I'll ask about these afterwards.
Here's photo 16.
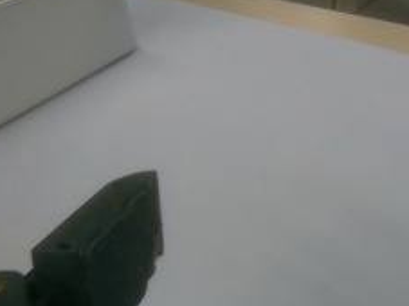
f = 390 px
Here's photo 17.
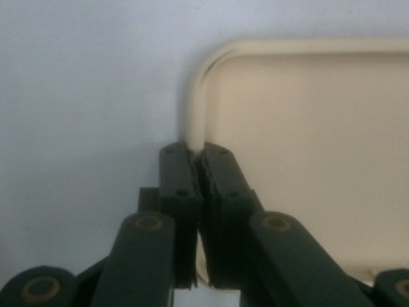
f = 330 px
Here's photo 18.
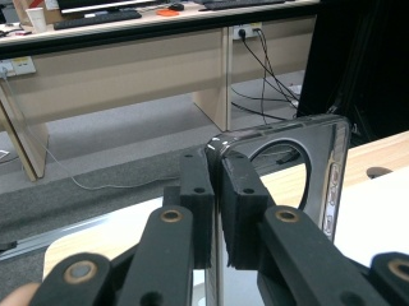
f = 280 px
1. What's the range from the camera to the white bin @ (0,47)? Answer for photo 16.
14.4in.
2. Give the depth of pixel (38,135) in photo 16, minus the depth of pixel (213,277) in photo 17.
11.5in.
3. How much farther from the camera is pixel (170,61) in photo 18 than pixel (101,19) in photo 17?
56.7in.
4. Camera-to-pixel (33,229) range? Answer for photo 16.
11.4in.
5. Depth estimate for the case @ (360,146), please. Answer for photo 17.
4.7in.
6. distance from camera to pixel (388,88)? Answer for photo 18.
50.7in.
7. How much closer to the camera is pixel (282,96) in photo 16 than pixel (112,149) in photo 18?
59.0in.
